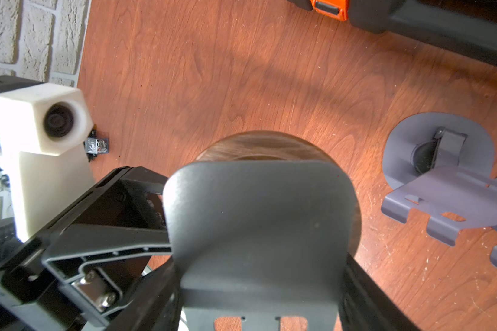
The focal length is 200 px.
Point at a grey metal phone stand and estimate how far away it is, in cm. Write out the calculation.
Pixel: (258, 245)
Edge pixels: (171, 245), (346, 245)
Span in the image = 346 − 171 = 175 px
True span ≈ 6.5 cm
Distance from the camera = focal length × true span ÷ span in the image = 200 × 6.5 ÷ 175 = 7.4 cm
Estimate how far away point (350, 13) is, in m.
0.177
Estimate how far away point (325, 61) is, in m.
0.224
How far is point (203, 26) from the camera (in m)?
0.281
